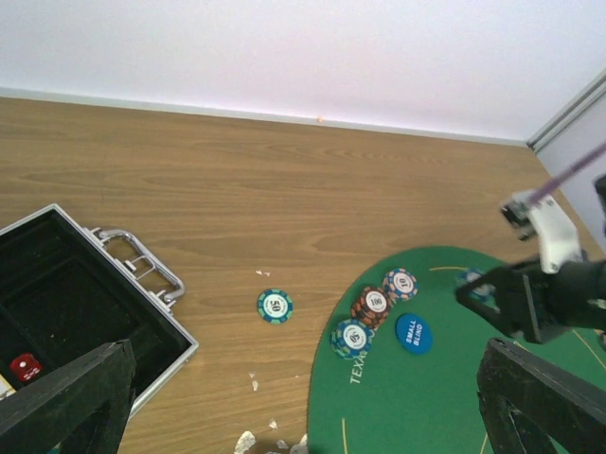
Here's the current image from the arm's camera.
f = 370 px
- the depth at the surface at (137,128)? Answer in mm.
- 494 mm.
- Which is nearest the camera out of the surface at (303,76) and the surface at (594,192)?
- The surface at (303,76).
- hey which is further back, the surface at (79,378) or the surface at (158,375)
- The surface at (158,375).
- Estimate how far from the lens the surface at (290,30) is. Answer in mm.
- 496 mm.
- Estimate how far the surface at (79,378) lies from the surface at (594,192) in the physical scene. Answer in mm.
- 899 mm.
- Determine whether the surface at (436,66) is positioned at a distance of less than 1000 mm from the camera. True or false?
- True.
